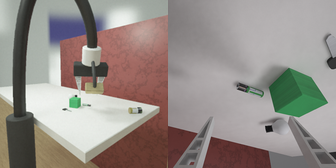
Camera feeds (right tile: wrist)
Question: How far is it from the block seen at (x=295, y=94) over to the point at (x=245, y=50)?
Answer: About 2.8 inches.

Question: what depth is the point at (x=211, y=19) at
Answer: About 3.4 inches.

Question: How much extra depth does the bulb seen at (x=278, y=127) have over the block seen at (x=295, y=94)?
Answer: About 4.9 inches.

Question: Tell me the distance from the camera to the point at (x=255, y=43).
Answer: About 4.3 inches.

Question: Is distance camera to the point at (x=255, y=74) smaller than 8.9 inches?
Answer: Yep.

